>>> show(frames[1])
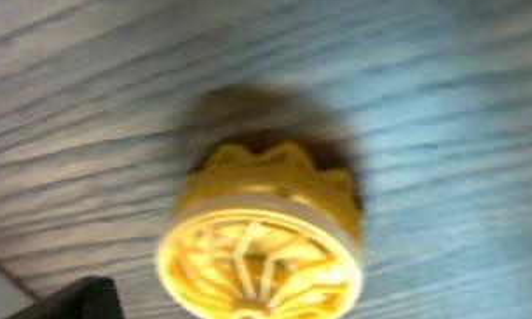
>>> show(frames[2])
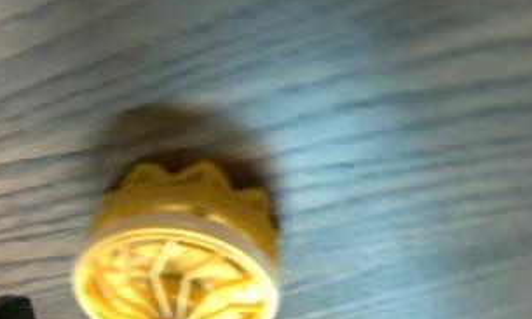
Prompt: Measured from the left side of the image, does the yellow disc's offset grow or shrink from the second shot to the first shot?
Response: grow

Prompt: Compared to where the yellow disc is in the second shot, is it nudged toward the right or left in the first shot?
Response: right

